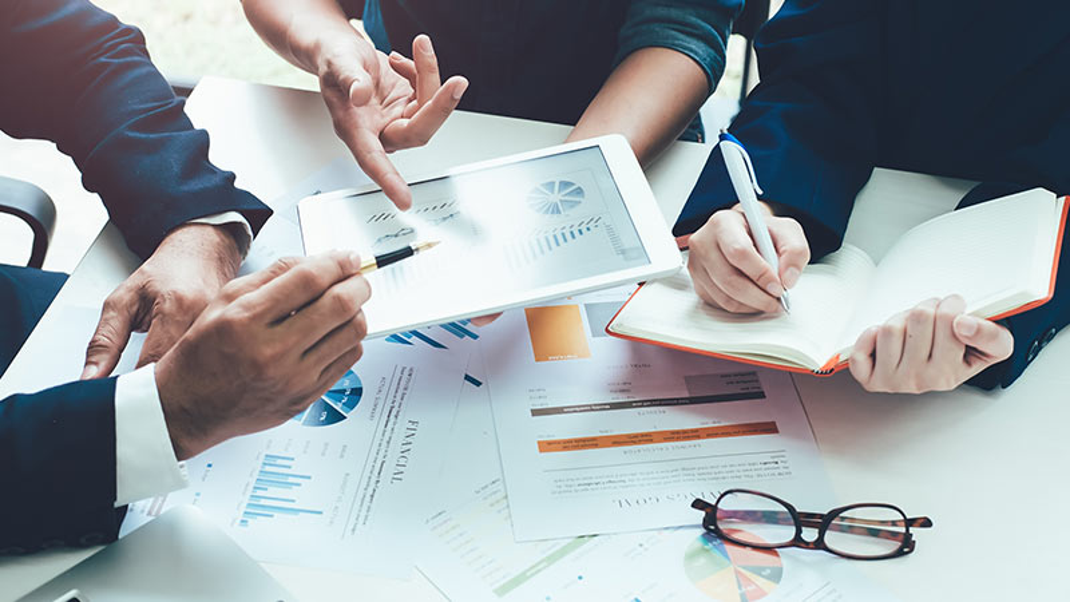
The printed document seen at (x=630, y=426) has a width of 20.6 cm.
The span of the tablet seen at (x=502, y=234) along its longest direction is 23.2 cm.
Along its longest axis, the eyeglasses measures 13.7 cm.
The eyeglasses is at a depth of 66.1 cm.
The estimated depth of the printed document seen at (x=630, y=426) from the camera is 71.2 cm.
